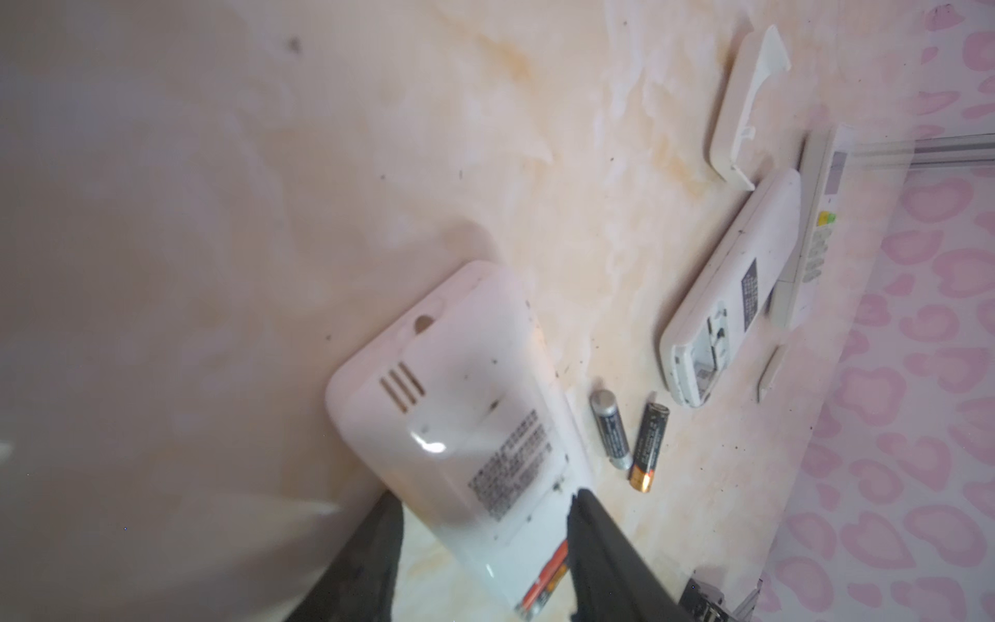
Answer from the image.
the remote near (463,410) lateral displacement (centimeters; use signs: + is right) ... -0.4
the remote near (463,410) vertical misalignment, end effector frame (centimeters; positive means down) ... -3.3
